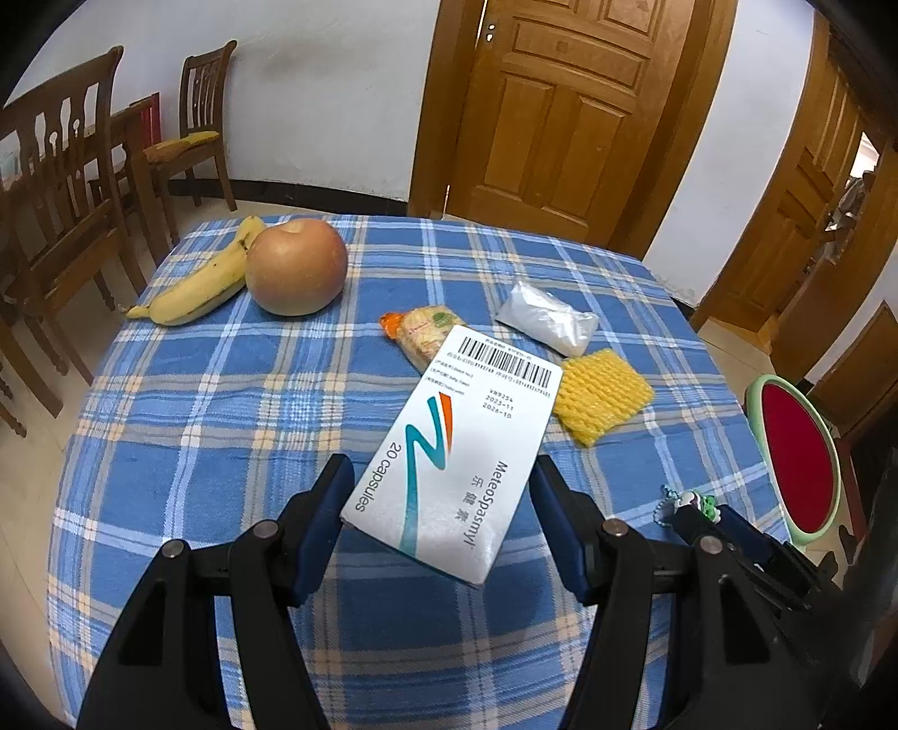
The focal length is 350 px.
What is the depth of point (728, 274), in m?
1.025
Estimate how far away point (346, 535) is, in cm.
14.3
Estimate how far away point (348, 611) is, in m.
0.121
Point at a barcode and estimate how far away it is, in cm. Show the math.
Position in the image: (481, 351)
Edges: (462, 343), (549, 380)
Span in pixels = sqrt((549 - 462)^2 + (380 - 343)^2) = 95 px
Physical span ≈ 3.6 cm
Distance = focal length * physical span / span in pixels = 350 * 3.6 / 95 = 13.3 cm
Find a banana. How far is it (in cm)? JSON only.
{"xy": [219, 277], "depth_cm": 20.1}
